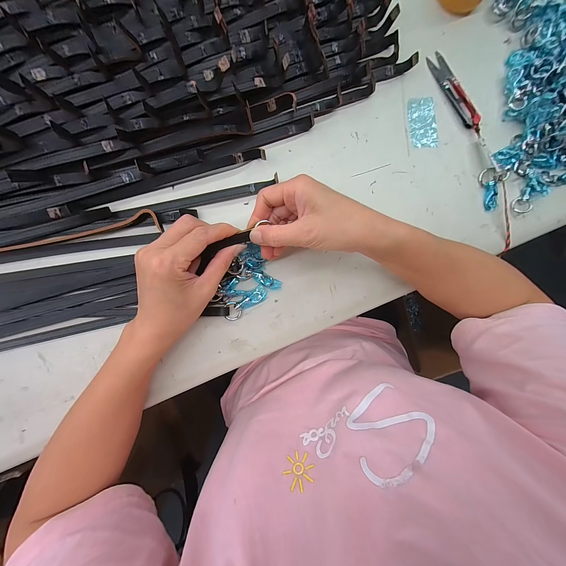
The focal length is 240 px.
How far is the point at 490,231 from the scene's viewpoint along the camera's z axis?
0.322m

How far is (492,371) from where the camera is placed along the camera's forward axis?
0.238 metres

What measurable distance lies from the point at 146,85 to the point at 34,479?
40.9 cm

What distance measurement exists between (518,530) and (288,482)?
0.159m

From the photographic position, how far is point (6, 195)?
0.812 ft

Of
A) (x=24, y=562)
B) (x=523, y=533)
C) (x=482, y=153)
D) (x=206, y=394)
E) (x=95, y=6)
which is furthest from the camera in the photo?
(x=206, y=394)

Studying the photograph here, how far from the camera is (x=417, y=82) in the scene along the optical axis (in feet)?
1.011

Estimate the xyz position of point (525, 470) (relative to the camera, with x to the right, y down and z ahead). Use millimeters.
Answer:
(170, 132, 167)

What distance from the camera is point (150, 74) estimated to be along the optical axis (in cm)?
24.7

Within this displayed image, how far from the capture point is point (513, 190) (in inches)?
12.62

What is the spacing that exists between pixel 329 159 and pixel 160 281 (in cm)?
24.6

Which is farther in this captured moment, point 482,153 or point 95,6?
point 482,153

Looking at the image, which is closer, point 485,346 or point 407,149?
point 485,346

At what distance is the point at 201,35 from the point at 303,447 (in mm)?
457

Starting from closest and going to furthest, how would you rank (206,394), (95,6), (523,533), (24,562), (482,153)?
(523,533)
(24,562)
(95,6)
(482,153)
(206,394)

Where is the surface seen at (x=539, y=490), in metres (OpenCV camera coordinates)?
(0.169, 0.136, 0.157)

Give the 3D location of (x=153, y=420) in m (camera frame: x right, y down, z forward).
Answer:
(-0.304, 0.323, 0.561)

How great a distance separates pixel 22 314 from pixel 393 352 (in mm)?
505

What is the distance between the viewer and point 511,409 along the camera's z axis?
21.1 cm

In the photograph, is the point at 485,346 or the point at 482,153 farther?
the point at 482,153

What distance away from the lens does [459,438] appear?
0.194 metres

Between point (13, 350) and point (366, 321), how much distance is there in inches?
20.06

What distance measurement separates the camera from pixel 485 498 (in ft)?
0.538
